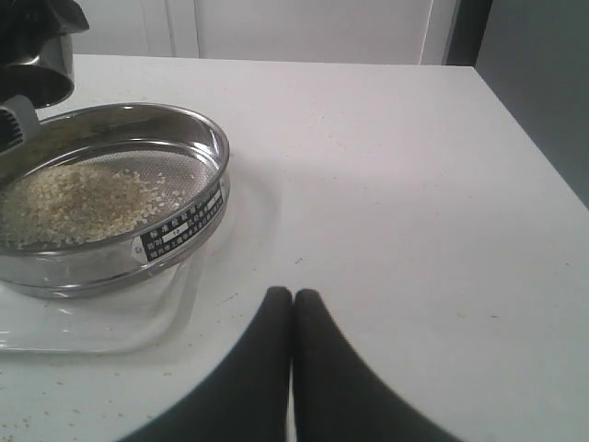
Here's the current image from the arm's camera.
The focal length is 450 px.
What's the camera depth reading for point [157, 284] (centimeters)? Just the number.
33.0
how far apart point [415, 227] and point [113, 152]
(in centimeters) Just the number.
29.6
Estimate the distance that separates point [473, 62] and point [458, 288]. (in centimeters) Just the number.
54.3
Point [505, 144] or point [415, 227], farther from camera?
point [505, 144]
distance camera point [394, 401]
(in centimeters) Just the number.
7.1
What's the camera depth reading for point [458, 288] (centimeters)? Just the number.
33.4
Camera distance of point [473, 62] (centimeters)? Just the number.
75.6
